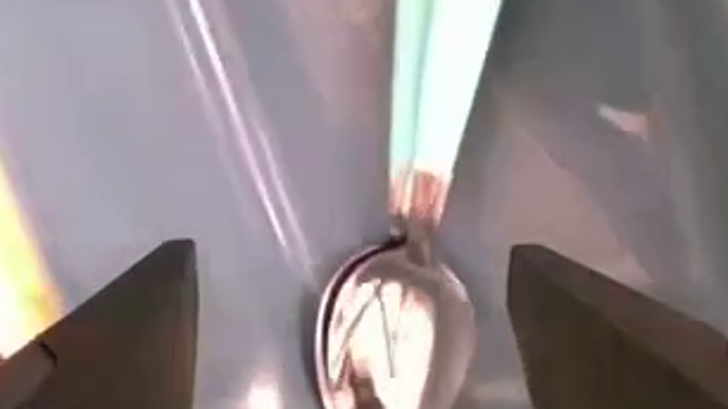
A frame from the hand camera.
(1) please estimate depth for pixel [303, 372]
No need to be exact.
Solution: Around 24 cm
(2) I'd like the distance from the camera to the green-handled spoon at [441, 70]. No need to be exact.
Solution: Around 17 cm
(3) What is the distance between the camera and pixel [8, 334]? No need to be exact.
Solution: Around 28 cm
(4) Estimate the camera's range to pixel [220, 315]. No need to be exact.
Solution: Around 24 cm
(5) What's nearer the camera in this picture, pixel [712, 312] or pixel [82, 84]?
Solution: Pixel [712, 312]
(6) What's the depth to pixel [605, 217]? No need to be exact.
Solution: Around 20 cm
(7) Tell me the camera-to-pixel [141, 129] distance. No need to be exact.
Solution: Around 23 cm
